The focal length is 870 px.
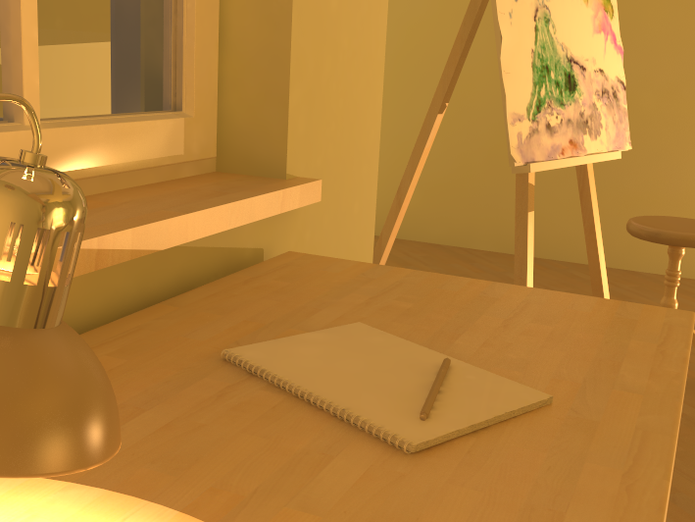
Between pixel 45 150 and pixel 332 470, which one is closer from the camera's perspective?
pixel 332 470

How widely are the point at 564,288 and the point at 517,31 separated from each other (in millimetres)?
1719

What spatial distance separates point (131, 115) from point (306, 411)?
0.69m

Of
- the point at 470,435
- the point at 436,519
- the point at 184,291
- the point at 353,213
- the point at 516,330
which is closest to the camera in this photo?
the point at 436,519

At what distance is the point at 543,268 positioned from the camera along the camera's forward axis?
4672 millimetres

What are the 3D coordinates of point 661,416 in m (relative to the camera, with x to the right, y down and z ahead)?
(0.32, 0.16, 0.89)

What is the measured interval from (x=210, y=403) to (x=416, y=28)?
4.37 m

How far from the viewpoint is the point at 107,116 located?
130 cm

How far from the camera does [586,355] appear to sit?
107cm

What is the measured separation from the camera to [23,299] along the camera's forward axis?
374 millimetres

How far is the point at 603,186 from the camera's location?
185 inches

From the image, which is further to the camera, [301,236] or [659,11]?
[659,11]

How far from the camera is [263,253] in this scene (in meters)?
1.52

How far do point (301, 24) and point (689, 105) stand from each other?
3.47 meters

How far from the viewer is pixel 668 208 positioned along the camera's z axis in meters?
4.59

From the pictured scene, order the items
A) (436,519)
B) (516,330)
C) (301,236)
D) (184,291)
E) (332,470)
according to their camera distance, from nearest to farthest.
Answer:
(436,519) < (332,470) < (516,330) < (184,291) < (301,236)

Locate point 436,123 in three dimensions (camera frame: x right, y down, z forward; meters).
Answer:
(0.36, -0.56, 3.55)

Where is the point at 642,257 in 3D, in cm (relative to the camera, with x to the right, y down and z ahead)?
(159, -2, 470)

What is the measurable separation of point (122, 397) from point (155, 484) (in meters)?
0.18

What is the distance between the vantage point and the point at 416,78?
4997mm

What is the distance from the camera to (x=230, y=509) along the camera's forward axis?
667mm

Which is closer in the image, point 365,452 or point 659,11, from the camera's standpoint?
point 365,452

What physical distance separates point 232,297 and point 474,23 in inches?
96.0
